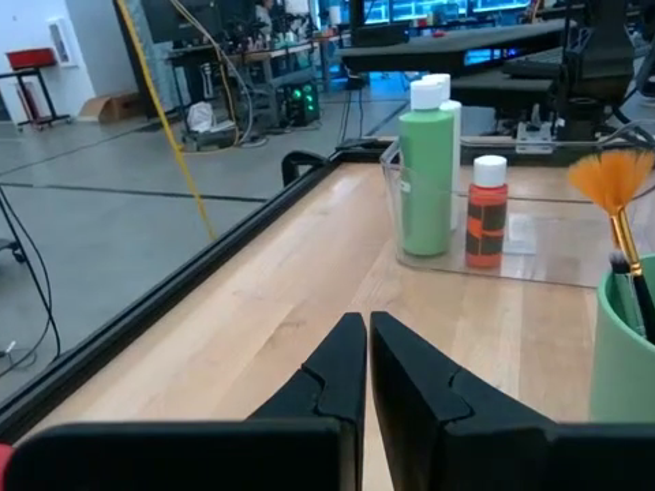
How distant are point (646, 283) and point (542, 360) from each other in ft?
0.499

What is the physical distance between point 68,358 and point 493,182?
0.381 meters

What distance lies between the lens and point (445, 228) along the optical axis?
437 millimetres

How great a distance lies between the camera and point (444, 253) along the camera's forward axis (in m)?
0.452

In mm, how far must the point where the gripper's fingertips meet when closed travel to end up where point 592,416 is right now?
133

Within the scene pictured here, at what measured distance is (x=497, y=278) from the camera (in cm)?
41.5

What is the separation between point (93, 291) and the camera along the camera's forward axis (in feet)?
7.454

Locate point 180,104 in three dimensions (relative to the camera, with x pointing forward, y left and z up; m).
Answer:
(5.432, 1.812, 1.744)

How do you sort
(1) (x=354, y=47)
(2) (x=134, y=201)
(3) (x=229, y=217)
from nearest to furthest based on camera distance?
1. (1) (x=354, y=47)
2. (3) (x=229, y=217)
3. (2) (x=134, y=201)

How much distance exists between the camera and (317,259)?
49.4 centimetres

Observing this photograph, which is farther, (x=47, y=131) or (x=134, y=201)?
(x=47, y=131)

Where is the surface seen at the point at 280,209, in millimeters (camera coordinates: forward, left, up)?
(626, 67, 51)

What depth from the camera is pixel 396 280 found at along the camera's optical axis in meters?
0.436

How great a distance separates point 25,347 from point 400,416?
91.24 inches

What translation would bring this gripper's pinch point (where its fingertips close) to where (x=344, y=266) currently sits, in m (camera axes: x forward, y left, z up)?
(0.361, -0.009, -0.002)

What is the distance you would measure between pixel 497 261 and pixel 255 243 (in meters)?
0.282

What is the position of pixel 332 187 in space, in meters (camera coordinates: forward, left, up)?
(0.693, -0.007, 0.091)

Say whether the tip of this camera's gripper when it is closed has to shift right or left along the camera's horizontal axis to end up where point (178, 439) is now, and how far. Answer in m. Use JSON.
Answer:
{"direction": "left", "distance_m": 0.021}

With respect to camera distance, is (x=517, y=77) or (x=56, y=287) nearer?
(x=517, y=77)

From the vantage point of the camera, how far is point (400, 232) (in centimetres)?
45.4

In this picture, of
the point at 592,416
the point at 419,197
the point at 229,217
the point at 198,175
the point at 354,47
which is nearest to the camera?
the point at 592,416

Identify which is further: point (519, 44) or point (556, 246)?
point (519, 44)

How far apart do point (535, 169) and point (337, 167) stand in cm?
31.7

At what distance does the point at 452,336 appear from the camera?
0.350 m

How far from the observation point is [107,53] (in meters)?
5.856

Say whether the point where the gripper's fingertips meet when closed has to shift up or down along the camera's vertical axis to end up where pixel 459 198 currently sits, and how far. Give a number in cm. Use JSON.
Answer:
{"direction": "up", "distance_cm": 6.5}

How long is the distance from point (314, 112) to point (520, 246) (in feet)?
16.681
